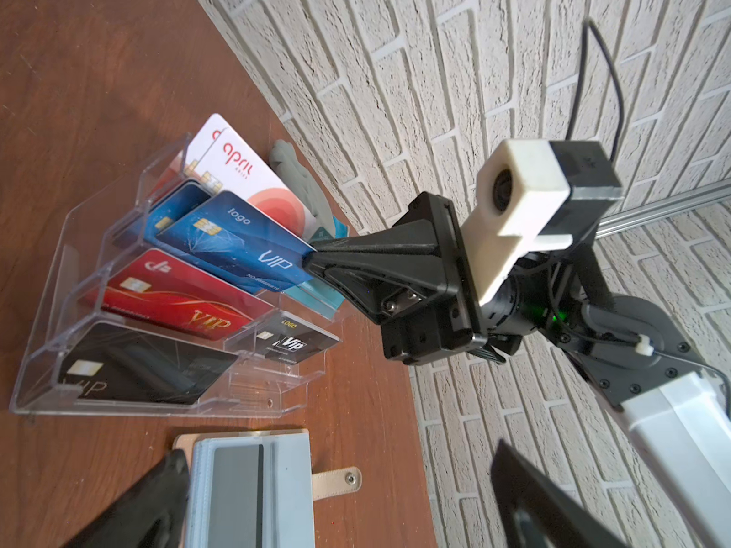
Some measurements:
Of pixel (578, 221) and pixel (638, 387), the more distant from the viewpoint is pixel (638, 387).
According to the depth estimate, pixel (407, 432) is 66 cm from the camera.
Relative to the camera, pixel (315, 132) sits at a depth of 53 cm.
